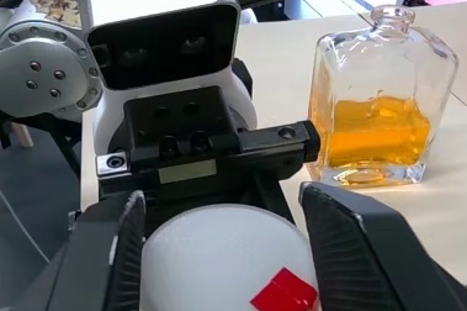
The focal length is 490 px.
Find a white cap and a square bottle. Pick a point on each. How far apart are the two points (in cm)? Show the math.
White cap: pixel (215, 270), depth ≈ 9.7 cm
Square bottle: pixel (382, 107), depth ≈ 36.2 cm
Offset across the image ≈ 16.0 cm
Depth offset = 36.2 - 9.7 = 26.5 cm
Total distance = sqrt(offset across the image^2 + depth offset^2) = sqrt(16.0^2 + 26.5^2) = 31.0 cm
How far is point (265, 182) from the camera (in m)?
0.158
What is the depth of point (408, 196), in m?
0.394
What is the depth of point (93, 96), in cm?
25.6
